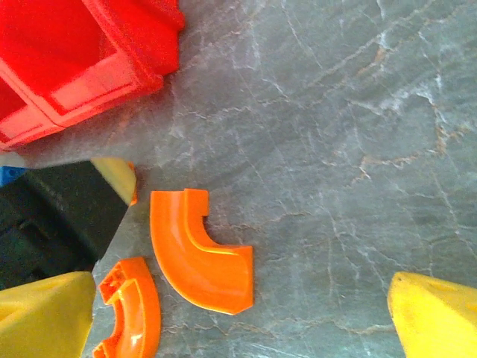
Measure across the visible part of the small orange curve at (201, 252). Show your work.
Real span ≈ 6.5 cm
Endpoints: (200, 190), (203, 307)
Span in pixels = √((203 − 200)² + (307 − 190)²) = 117 px
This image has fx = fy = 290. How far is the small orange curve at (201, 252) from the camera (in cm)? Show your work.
Distance from the camera = focal length × real span ÷ span in pixels = 290 × 6.5 ÷ 117 = 16.1 cm
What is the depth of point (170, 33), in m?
0.202
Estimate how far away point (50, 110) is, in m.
0.226
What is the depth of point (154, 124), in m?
0.217
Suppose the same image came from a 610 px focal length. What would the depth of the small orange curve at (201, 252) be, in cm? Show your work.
Distance from the camera = focal length × real span ÷ span in pixels = 610 × 6.5 ÷ 117 = 33.9 cm
